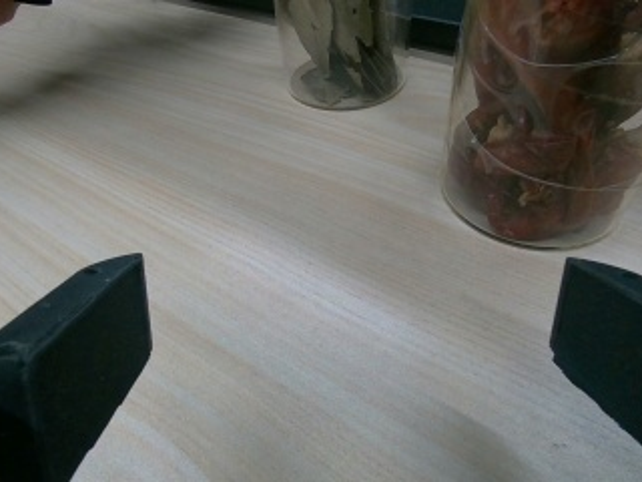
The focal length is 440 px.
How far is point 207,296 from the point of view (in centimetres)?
14.9

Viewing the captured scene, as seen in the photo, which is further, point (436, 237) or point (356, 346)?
point (436, 237)

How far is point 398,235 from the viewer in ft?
0.53

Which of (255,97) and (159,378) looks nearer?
(159,378)

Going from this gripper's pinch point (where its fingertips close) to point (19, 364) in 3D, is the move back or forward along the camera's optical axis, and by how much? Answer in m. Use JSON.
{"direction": "back", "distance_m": 0.059}

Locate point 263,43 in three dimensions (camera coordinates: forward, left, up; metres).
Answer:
(0.277, 0.037, 0.126)

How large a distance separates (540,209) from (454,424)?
0.237ft

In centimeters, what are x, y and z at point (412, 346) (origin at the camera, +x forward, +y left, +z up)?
(13.1, -2.7, -3.2)

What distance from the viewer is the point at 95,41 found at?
30.3cm

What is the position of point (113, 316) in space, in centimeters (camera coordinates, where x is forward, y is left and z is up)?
(7.3, 3.5, -1.3)

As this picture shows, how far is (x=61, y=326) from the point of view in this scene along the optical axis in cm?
6.1

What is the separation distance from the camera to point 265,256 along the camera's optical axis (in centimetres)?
15.9

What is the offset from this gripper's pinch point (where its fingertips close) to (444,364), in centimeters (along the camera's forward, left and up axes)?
(1.4, -3.0, -2.9)

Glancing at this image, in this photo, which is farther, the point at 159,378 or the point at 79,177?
the point at 79,177

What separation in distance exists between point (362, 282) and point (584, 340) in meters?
0.07

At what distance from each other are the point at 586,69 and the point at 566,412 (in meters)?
0.09

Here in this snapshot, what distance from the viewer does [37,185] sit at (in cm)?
19.7

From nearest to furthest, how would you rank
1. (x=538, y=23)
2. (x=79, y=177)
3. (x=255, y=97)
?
(x=538, y=23), (x=79, y=177), (x=255, y=97)

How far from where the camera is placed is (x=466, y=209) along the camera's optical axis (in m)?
0.16

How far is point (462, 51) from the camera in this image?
13.2 cm

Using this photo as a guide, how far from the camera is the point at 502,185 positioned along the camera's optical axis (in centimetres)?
14.1

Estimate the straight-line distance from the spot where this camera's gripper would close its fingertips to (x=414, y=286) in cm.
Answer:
4.2

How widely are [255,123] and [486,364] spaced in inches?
6.02

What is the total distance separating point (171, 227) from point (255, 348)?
6.7cm

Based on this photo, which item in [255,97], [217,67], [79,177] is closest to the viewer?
[79,177]

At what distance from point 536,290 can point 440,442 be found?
60mm

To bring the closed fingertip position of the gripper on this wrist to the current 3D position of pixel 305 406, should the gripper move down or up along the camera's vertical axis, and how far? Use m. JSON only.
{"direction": "down", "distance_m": 0.040}
